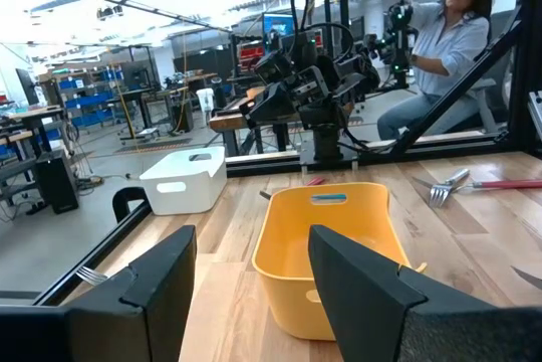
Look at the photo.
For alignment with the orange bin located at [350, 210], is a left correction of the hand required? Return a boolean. False
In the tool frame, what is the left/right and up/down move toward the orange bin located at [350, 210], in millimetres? right 154 / down 126
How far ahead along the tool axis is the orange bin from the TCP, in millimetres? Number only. 299
